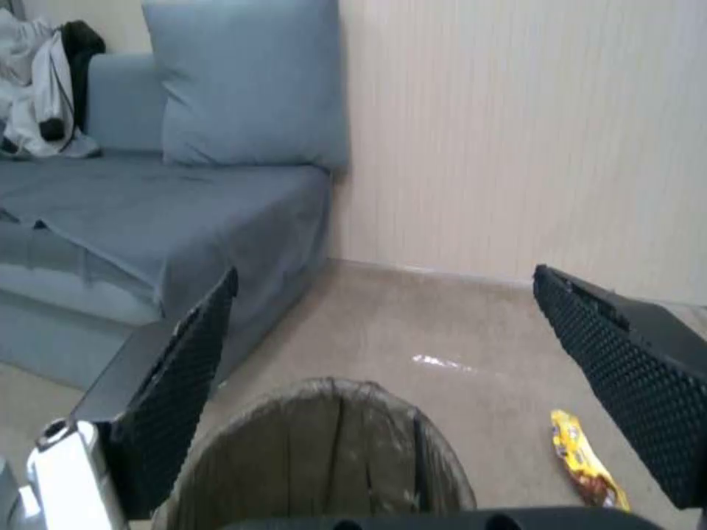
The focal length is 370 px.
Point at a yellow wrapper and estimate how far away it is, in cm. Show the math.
Position in the image: (593, 479)
Edges: (570, 474), (596, 457)
Apparent span = √((596 − 570)² + (474 − 457)²) = 31 px
Actual span ≈ 5.0 cm
Depth = focal length × actual span ÷ apparent span = 370 × 5.0 ÷ 31 = 59.7 cm
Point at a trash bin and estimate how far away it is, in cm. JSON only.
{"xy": [328, 446], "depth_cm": 41.9}
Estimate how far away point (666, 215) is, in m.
1.043
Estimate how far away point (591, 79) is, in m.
0.997
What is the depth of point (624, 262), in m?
1.118
